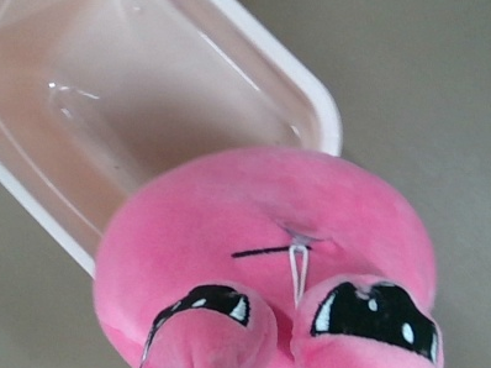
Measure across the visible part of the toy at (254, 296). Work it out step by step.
Physical span ~ 16.6 cm
Endpoints: (96, 311), (434, 280)
Apparent span = sqrt((434 - 96)**2 + (311 - 280)**2) = 339 px
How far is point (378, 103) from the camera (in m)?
0.476
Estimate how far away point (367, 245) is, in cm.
22.2
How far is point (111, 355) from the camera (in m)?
0.564
